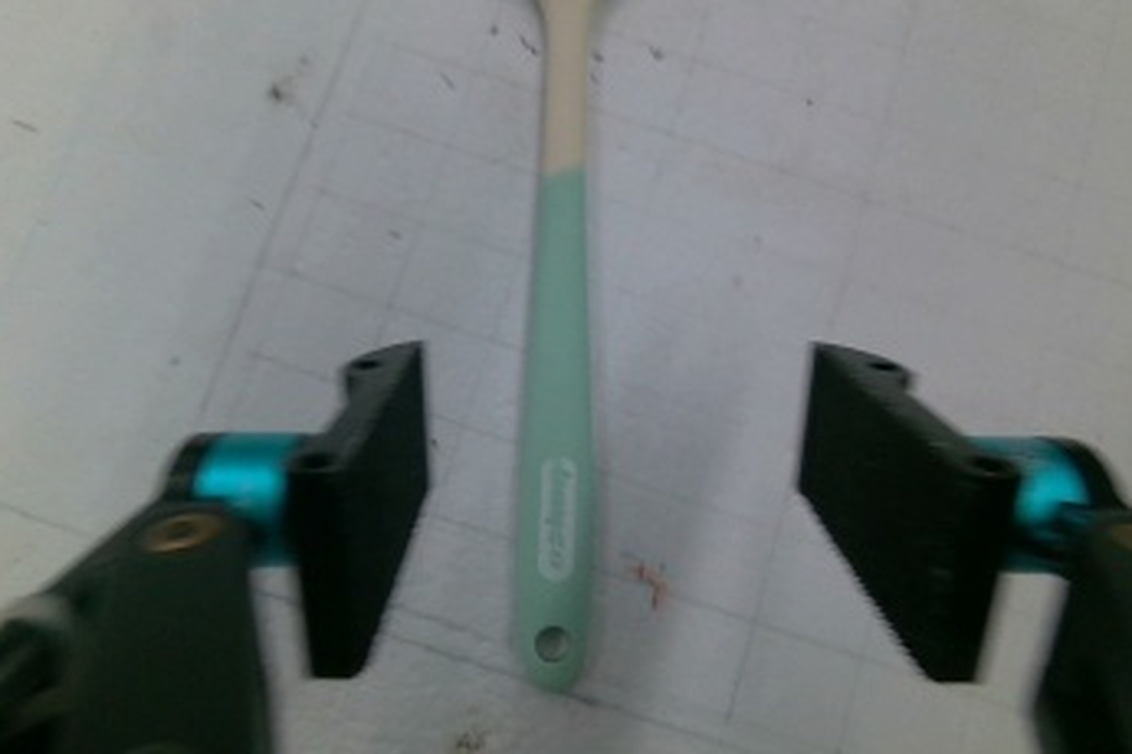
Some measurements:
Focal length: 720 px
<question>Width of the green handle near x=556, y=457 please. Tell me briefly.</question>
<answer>Best guess: 1.5 centimetres.</answer>
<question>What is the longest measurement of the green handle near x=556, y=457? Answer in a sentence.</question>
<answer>I'd say 11.0 centimetres.</answer>
